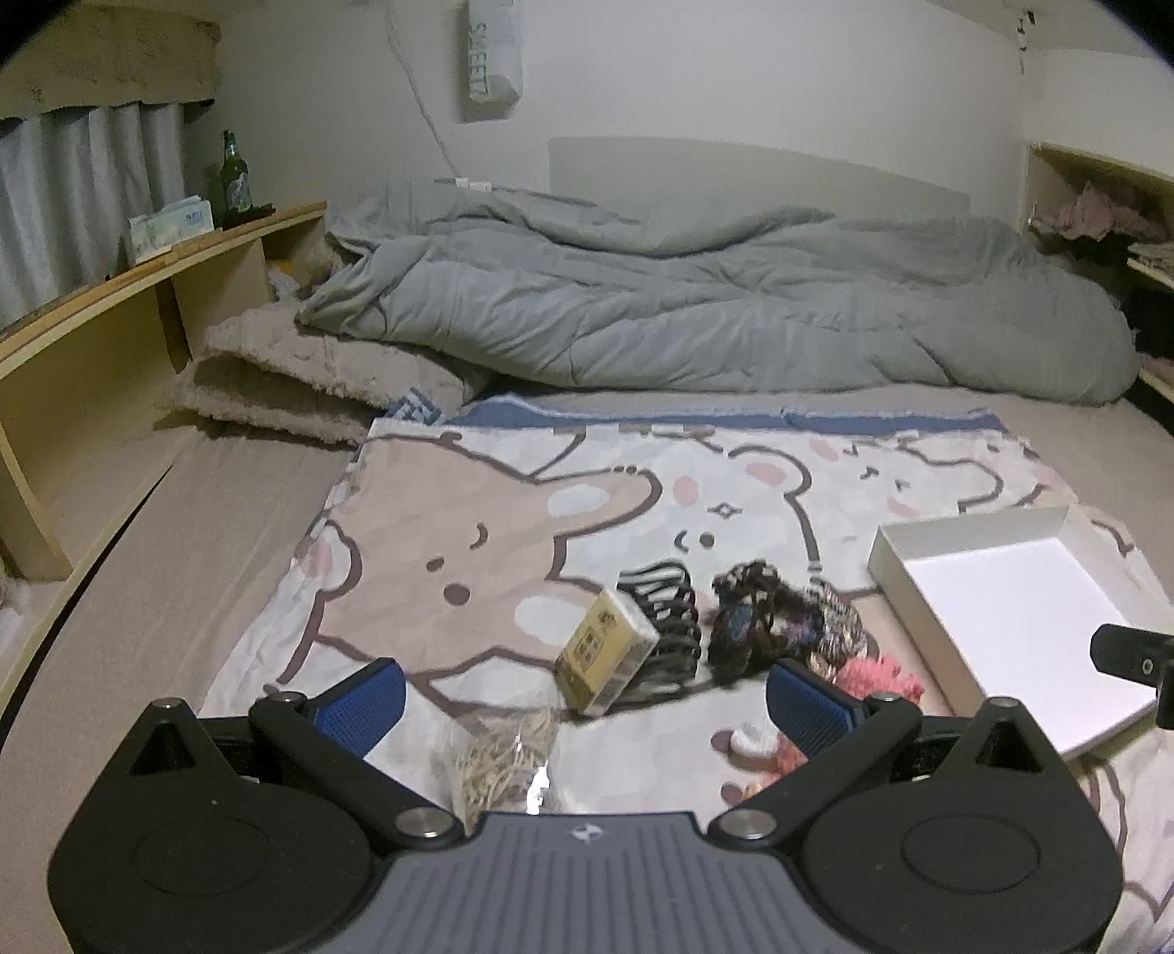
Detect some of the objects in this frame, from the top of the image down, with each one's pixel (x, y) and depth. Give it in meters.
- green glass bottle: [234, 173], 0.881 m
- gray comforter: [728, 295], 0.896 m
- beige pillow: [376, 374], 0.700 m
- beige pillow: [219, 387], 0.689 m
- black spiral hair clip: [664, 591], 0.447 m
- yellow box: [614, 638], 0.359 m
- pink plush toy: [860, 677], 0.332 m
- clear plastic bag: [494, 763], 0.307 m

